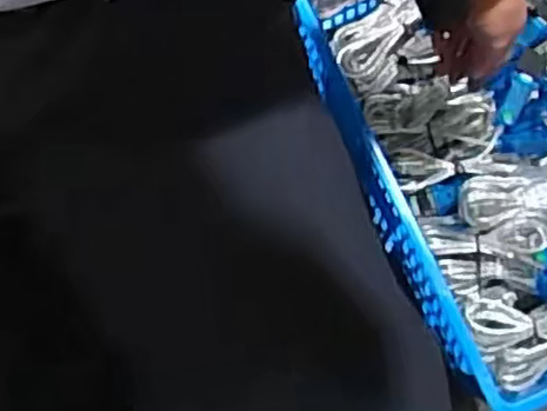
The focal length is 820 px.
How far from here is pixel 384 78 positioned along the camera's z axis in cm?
92.1

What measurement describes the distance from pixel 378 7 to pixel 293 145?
1.691 feet

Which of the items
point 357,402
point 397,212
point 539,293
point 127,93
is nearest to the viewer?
point 357,402

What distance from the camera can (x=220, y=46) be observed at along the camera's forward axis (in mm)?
522

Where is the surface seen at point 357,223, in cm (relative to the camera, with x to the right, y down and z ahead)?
(5.2, 1.0, 51.2)

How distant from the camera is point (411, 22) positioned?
0.912m

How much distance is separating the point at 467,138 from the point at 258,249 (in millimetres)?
467

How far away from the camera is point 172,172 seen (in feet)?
1.785

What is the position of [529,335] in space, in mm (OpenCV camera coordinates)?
(259, 129, 846)

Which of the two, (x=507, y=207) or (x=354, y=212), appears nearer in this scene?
(x=354, y=212)

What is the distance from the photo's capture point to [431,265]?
29.57 inches

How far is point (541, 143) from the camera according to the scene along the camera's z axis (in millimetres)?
927

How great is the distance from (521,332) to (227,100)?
47.0cm

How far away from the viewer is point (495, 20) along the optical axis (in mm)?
668

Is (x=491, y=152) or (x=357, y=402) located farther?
(x=491, y=152)

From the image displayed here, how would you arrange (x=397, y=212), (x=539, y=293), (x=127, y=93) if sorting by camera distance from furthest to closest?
(x=539, y=293), (x=397, y=212), (x=127, y=93)

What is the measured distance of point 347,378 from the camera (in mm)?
487

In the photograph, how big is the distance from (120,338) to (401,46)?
1.667 feet

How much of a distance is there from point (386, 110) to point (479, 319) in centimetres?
24.2

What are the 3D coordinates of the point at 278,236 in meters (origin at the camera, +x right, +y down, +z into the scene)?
(0.003, 0.018, 0.512)

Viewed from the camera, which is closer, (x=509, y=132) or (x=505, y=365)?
(x=505, y=365)

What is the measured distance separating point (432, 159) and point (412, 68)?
0.120 meters

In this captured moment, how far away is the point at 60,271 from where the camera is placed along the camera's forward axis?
1.874ft
